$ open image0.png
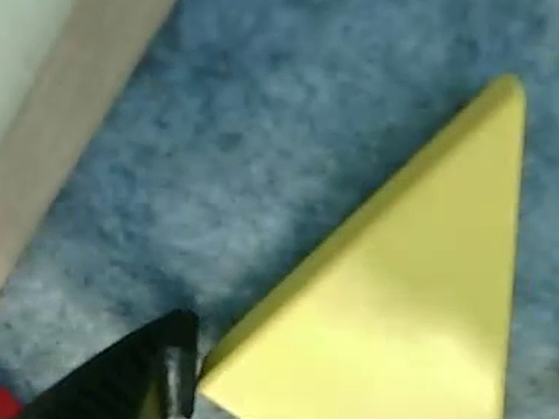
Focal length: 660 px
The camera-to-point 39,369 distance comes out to 121 mm.
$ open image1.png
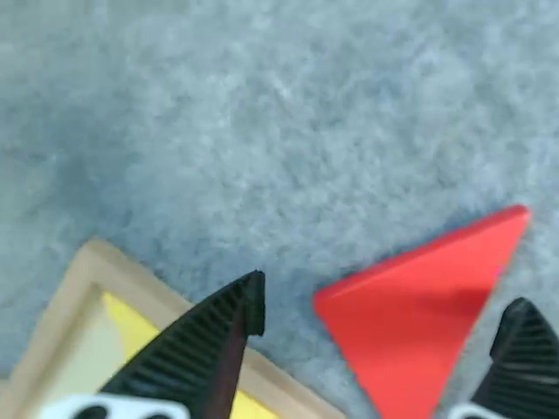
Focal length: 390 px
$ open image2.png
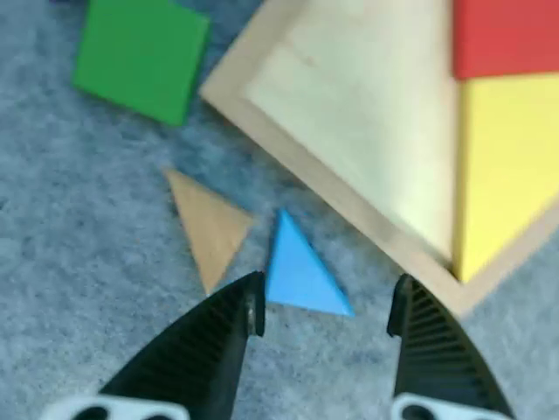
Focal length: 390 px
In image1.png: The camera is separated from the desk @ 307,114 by 120 mm.
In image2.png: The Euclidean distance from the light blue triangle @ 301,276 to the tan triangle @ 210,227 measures 37 mm.
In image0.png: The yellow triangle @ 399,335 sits 97 mm from the camera.
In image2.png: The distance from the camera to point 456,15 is 121 mm.
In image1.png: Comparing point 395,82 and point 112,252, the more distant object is point 112,252.
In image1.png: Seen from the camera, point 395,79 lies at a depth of 112 mm.
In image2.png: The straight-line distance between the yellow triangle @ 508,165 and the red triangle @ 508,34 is 40 mm.
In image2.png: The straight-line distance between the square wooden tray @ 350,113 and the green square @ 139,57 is 69 mm.
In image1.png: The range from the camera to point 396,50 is 110 mm.
